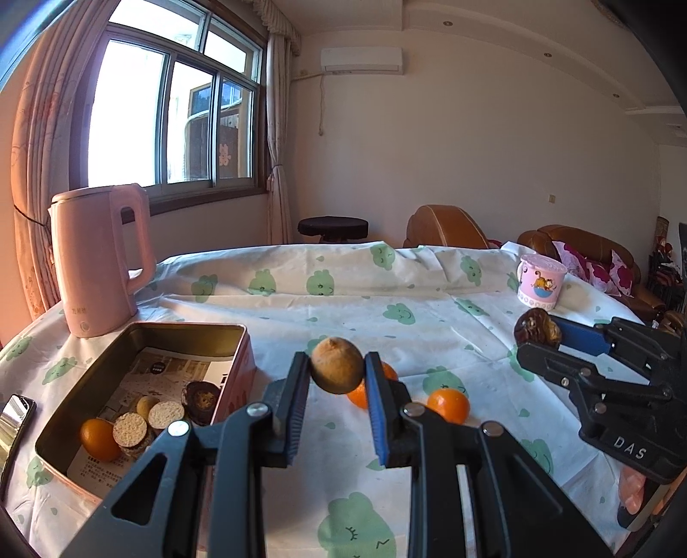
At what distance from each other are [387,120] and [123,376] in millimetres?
2629

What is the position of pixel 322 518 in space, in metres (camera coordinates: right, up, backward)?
(-0.008, -0.137, -0.116)

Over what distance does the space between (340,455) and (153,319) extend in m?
0.321

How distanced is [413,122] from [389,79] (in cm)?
52.2

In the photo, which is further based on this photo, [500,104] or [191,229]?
[500,104]

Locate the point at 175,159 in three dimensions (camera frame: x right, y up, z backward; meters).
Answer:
(-0.970, 0.812, -1.217)

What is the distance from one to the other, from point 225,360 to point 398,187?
242.4 centimetres

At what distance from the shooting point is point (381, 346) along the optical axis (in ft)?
0.943

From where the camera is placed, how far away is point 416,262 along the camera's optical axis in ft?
1.448

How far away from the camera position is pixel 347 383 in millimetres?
107

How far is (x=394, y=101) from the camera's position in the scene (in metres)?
1.957

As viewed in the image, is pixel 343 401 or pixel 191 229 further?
pixel 191 229

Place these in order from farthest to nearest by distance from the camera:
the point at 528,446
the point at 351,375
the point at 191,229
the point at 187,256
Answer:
the point at 191,229 > the point at 187,256 > the point at 528,446 > the point at 351,375

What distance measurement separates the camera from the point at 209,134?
144.0 cm

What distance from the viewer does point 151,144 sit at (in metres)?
0.999

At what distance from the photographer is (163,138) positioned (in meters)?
1.018

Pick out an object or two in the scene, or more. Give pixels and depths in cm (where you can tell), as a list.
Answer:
- tablecloth [343, 300]: 39.1 cm
- pink kettle [100, 266]
- brown kiwi-like fruit [337, 365]: 10.8 cm
- phone [15, 419]
- dark fruit [199, 399]: 17.3 cm
- pink lidded cup [541, 281]: 35.9 cm

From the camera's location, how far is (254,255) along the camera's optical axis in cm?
42.3
